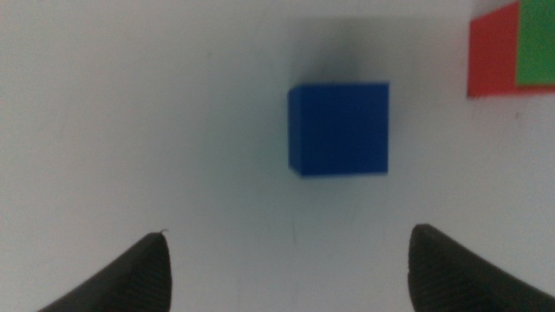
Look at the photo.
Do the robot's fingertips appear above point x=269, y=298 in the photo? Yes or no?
Yes
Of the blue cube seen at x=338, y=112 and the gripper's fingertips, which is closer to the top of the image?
The blue cube seen at x=338, y=112
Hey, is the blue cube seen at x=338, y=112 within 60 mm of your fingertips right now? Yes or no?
No
